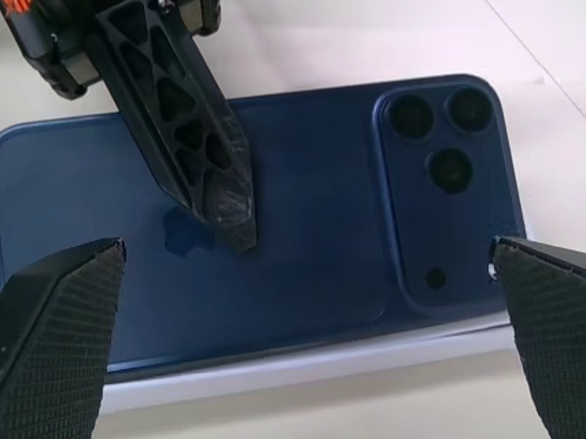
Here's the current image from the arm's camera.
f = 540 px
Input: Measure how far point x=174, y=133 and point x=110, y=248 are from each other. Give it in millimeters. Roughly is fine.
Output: roughly 60 mm
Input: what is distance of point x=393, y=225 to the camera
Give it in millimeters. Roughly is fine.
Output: roughly 153 mm
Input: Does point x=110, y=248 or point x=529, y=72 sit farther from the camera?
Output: point x=529, y=72
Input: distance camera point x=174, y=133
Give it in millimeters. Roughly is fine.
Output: roughly 142 mm
